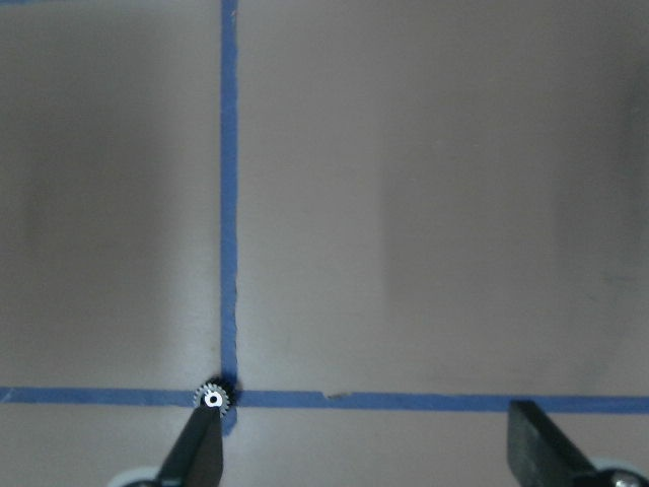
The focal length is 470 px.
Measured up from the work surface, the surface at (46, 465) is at 0.000 meters.
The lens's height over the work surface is 0.265 meters.
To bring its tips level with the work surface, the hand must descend 0.107 meters.
